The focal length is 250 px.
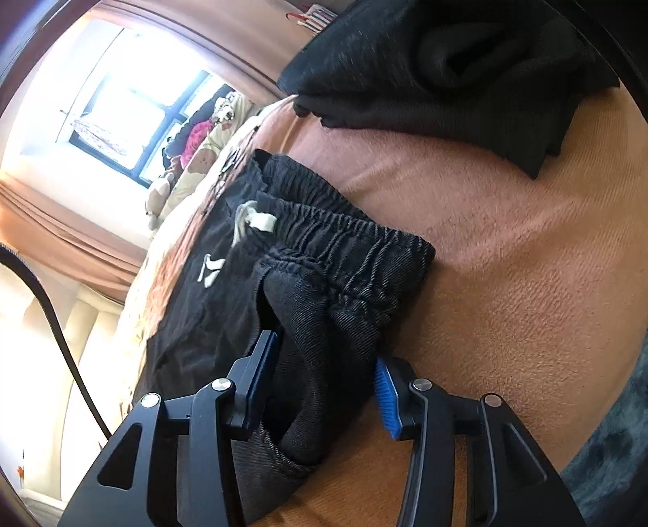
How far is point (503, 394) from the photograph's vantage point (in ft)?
0.288

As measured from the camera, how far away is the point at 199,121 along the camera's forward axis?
1.400 meters

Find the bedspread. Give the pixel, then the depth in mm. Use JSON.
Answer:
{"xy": [526, 284], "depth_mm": 100}

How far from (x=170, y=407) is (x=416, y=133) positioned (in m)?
0.253

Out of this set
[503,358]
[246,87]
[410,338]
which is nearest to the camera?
[503,358]

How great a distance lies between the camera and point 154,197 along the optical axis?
1415mm

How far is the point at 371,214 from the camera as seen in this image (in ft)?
0.671

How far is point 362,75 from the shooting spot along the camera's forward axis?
0.148 meters

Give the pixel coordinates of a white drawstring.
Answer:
(256, 220)

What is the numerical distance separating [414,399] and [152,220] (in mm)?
1813

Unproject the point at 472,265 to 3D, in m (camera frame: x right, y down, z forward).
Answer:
(0.085, -0.004, 0.127)

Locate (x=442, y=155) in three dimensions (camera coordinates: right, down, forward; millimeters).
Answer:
(97, -93, 174)

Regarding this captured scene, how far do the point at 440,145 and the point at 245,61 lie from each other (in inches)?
56.88

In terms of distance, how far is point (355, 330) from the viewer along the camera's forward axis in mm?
111

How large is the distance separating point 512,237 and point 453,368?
0.259 feet

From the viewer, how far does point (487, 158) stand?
0.142 m

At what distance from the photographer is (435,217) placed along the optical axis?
0.159 m

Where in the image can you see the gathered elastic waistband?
(348, 247)

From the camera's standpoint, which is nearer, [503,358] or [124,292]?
[503,358]

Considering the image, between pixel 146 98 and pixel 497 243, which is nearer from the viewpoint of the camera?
pixel 497 243
